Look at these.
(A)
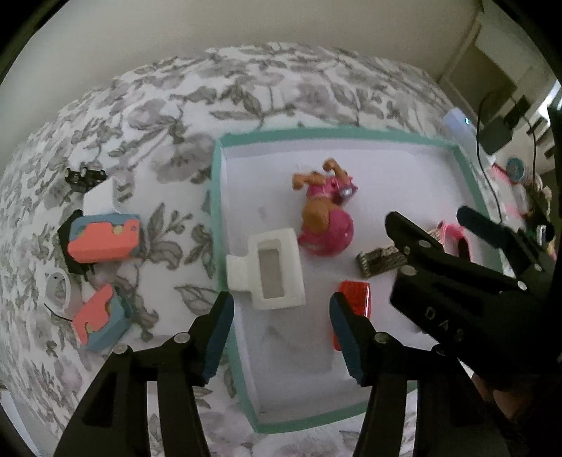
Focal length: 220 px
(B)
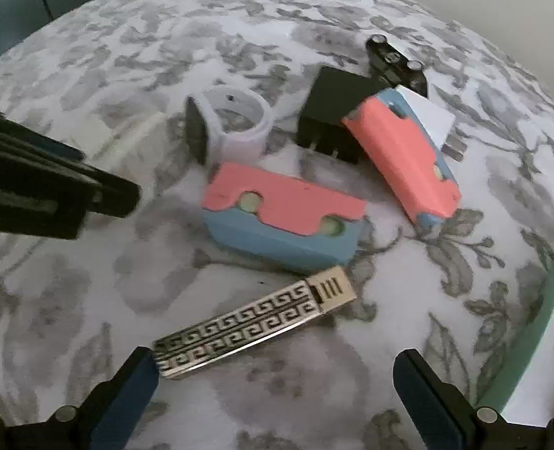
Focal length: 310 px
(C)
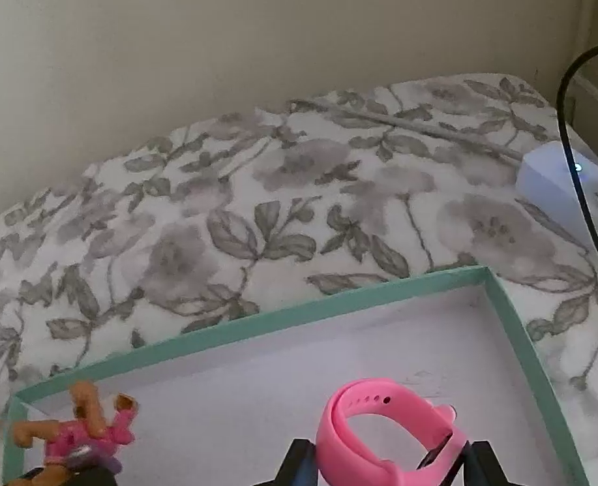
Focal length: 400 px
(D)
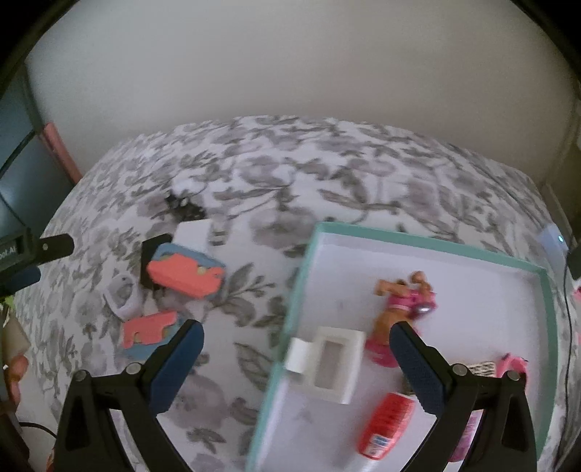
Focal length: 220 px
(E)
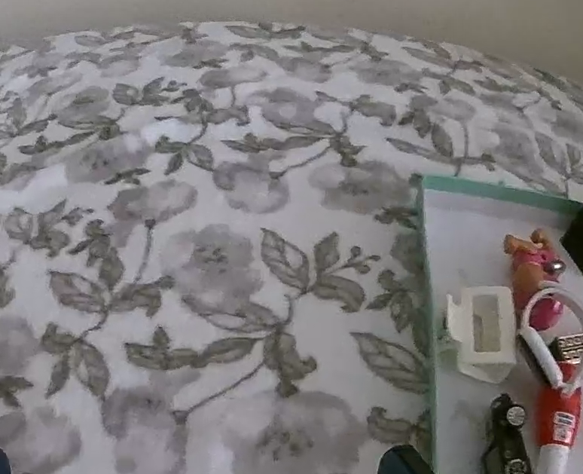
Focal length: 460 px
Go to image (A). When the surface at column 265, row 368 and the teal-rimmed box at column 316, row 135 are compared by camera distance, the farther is the teal-rimmed box at column 316, row 135.
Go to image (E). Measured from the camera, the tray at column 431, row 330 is 25 centimeters away.
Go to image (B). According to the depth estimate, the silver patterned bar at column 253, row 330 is 11 centimeters from the camera.
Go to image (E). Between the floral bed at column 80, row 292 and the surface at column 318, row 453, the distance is 19 centimeters.
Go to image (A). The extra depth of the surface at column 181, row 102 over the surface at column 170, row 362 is 15 centimeters.
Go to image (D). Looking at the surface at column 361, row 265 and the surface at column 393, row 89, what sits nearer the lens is the surface at column 361, row 265.
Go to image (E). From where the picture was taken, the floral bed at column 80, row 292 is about 29 centimeters away.
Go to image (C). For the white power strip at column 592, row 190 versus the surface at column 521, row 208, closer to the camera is the white power strip at column 592, row 190.
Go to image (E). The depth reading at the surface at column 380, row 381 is 26 centimeters.
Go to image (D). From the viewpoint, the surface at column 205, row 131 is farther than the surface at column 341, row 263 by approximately 21 centimeters.
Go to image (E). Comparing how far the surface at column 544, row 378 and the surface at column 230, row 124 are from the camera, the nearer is the surface at column 544, row 378.
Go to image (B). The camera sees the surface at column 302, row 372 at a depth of 11 centimeters.
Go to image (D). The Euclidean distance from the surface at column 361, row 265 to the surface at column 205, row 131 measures 43 centimeters.
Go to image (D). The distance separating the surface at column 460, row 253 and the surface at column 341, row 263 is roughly 12 centimeters.
